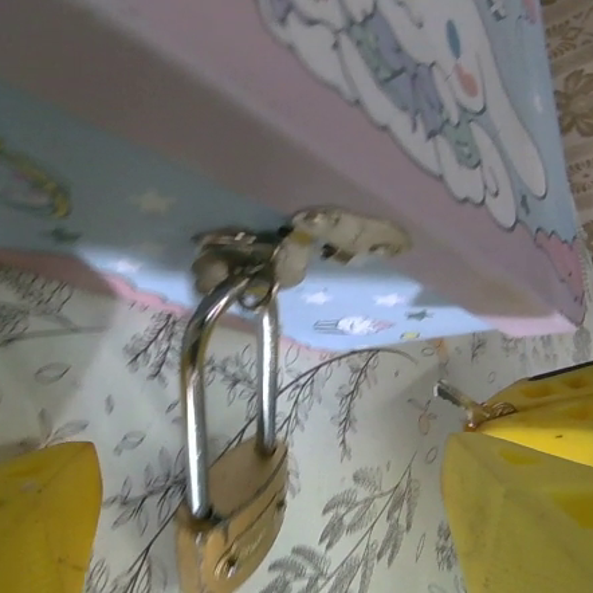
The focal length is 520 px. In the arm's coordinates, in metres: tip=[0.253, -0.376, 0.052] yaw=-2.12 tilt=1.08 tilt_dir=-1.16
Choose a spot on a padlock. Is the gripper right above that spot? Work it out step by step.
Padlock: at (236, 530)
Going straight down, the gripper lands at: (153, 465)
Error right in the image ≈ 0.007 m
Error up in the image ≈ -0.012 m
Image right, in the arm's axes = (cos(yaw), sin(yaw)) = (cos(-2.12), sin(-2.12)) = (-0.522, -0.853)
Image up, in the arm's axes = (-sin(yaw), cos(yaw)) = (0.853, -0.522)
Move = error right · image right + error up · image up = 0.007 · (-0.522, -0.853) + (-0.012) · (0.853, -0.522) = (-0.014, 0.000) m
Target = tip + move = (0.253, -0.376) + (-0.014, 0.000) = (0.239, -0.376) m
Distance to move = √((-0.014)² + 0.000²) = 0.014 m
Lined up (within 0.02 m)? 0.014 < 0.02, so yes
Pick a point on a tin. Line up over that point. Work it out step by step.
Tin: at (30, 110)
Going straight down, the gripper lands at: (153, 465)
Error right in the image ≈ -0.057 m
Error up in the image ≈ 0.034 m
Image right, in the arm's axes = (cos(yaw), sin(yaw)) = (cos(-2.12), sin(-2.12)) = (-0.522, -0.853)
Image up, in the arm's axes = (-sin(yaw), cos(yaw)) = (0.853, -0.522)
Move = error right · image right + error up · image up = -0.057 · (-0.522, -0.853) + 0.034 · (0.853, -0.522) = (0.059, 0.031) m
Target = tip + move = (0.253, -0.376) + (0.059, 0.031) = (0.312, -0.345) m
Distance to move = √(0.059² + 0.031²) = 0.067 m
Lined up already (within 0.02 m)? 0.067 ≥ 0.02, so no
